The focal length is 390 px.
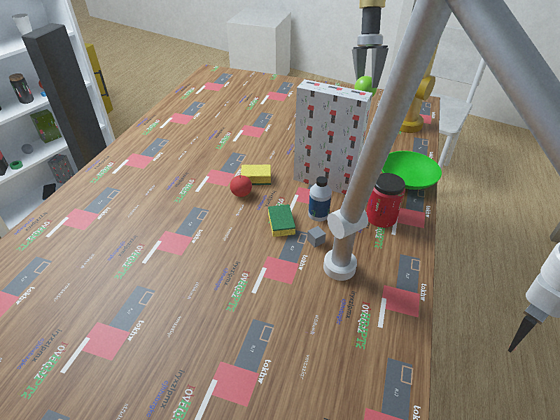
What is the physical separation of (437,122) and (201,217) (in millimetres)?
1001

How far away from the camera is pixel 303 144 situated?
1150 millimetres

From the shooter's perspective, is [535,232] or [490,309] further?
[535,232]

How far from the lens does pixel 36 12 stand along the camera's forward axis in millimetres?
2061

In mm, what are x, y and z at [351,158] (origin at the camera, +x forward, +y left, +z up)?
(1110, -203, 146)

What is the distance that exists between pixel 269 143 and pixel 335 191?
0.340 meters

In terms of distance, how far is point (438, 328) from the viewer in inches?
68.54

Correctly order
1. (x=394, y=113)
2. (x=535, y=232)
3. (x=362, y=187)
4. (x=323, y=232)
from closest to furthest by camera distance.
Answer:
(x=394, y=113) → (x=362, y=187) → (x=323, y=232) → (x=535, y=232)

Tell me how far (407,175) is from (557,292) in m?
0.831

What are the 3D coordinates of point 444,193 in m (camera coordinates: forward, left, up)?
(2.430, -1.019, 0.102)

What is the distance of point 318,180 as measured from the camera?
104.7cm

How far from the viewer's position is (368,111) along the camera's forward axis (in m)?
1.045

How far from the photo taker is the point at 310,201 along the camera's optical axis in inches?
42.87

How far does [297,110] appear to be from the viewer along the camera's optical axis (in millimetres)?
1087

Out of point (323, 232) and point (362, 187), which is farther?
point (323, 232)

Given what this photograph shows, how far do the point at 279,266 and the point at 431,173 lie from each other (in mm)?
608

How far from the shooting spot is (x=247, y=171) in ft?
4.024

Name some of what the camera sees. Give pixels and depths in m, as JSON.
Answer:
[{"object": "cube", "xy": [316, 236], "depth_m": 1.022}, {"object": "box", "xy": [329, 133], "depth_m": 1.089}, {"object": "bottle", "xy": [320, 199], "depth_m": 1.060}, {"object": "sponge", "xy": [257, 173], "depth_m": 1.216}]
